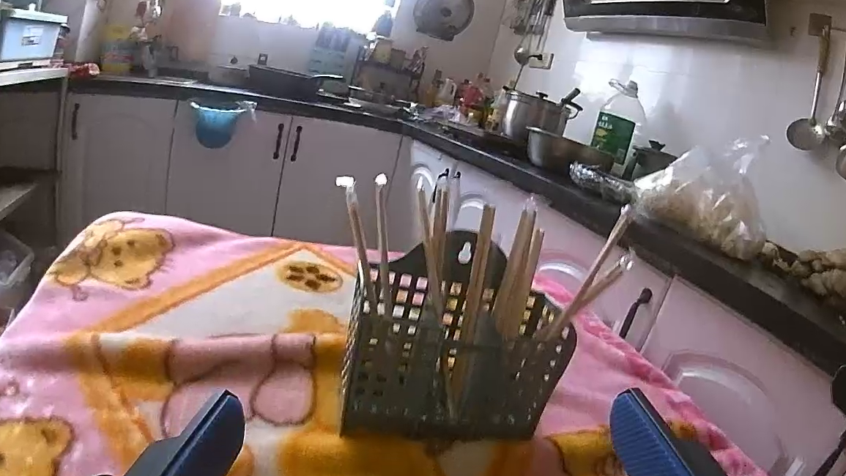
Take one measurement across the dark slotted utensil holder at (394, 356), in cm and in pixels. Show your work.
True size: about 17.5 cm
Edges: (454, 439), (466, 232)
Apparent size = sqrt((466 - 454)^2 + (439 - 232)^2) = 207 px
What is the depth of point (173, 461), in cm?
7.3
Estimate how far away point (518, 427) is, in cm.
37.3
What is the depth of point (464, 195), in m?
1.220
